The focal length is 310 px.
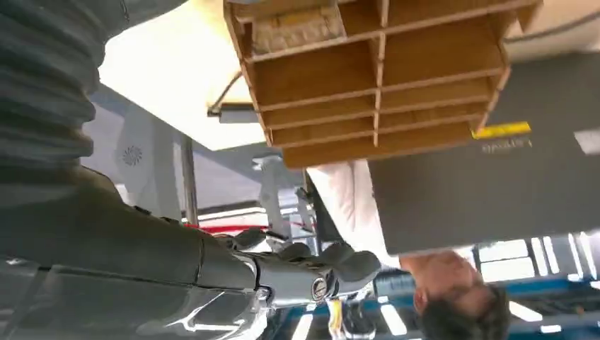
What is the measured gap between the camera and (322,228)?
1.184 metres

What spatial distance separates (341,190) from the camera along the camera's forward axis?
0.908 meters

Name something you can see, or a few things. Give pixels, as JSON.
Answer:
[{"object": "organizer", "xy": [374, 71]}]
